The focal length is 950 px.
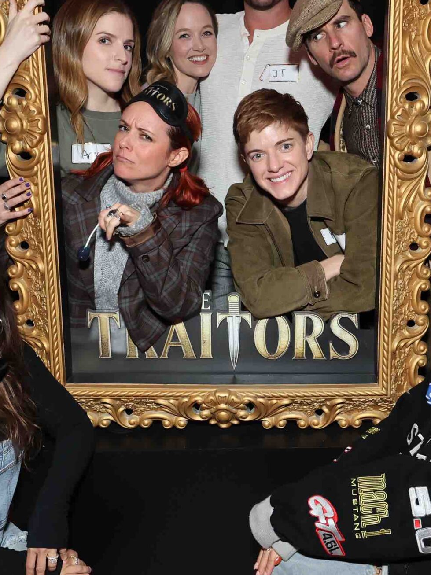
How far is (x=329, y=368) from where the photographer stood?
287cm

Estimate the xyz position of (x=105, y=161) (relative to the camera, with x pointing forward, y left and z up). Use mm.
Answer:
(2793, 322, 370)

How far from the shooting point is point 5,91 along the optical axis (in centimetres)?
269

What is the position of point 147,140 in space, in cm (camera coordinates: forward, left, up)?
(273, 20, 42)

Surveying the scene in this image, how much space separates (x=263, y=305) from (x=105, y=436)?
63 cm

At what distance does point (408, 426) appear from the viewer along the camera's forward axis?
2.59 m

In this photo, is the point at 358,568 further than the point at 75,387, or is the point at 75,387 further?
the point at 75,387

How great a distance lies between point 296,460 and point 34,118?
1.25m

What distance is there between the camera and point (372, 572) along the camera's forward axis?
244cm

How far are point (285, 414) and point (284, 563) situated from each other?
490 millimetres

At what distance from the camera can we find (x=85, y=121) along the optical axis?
2.80 meters

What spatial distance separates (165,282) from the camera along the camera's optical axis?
2796mm

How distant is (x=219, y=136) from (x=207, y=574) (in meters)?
1.33

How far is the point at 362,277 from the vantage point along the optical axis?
2.81m

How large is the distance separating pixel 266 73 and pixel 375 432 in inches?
42.8

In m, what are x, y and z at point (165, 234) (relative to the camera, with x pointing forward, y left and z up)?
(2.79, 0.15, 0.15)

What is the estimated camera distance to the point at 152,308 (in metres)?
2.84

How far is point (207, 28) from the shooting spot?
2803mm

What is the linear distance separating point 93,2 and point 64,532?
1.50 m
